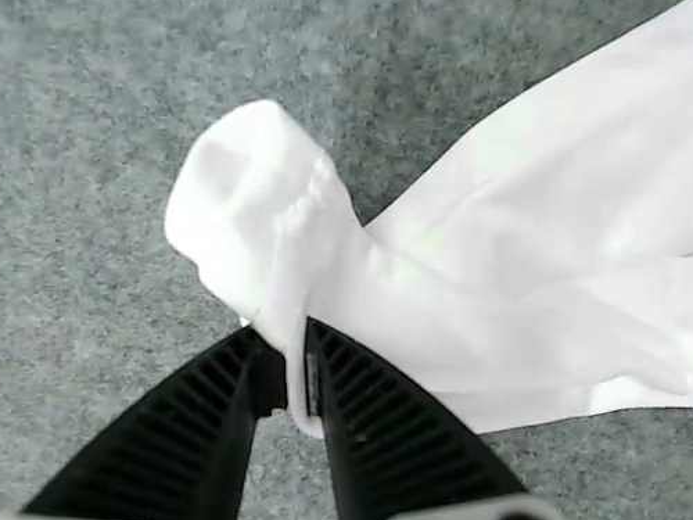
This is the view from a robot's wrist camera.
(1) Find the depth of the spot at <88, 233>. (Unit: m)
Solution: 0.172 m or so.
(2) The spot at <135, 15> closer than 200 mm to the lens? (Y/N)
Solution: Y
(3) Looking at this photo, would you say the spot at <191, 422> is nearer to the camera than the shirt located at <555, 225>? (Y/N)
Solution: Y
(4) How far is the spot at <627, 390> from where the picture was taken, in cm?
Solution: About 17.5 cm from the camera.
